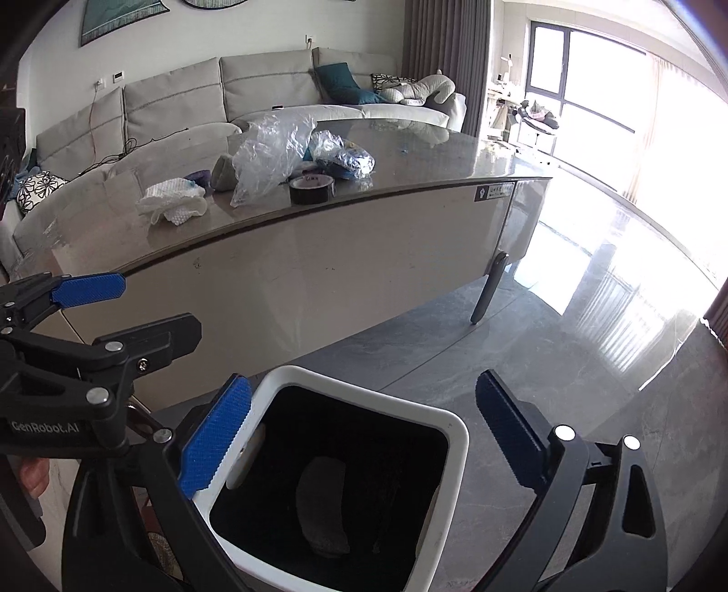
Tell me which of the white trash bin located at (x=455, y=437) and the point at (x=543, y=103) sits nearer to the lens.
The white trash bin located at (x=455, y=437).

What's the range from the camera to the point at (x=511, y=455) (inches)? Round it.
3 in.

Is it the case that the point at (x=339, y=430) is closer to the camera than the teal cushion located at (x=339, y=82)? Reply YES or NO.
YES.

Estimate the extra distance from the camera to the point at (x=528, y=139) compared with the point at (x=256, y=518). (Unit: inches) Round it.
100 in.

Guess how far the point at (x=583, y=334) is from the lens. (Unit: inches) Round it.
27 in.

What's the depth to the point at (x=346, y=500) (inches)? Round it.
14 in.

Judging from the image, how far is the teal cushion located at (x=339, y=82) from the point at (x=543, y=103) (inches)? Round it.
120 in.

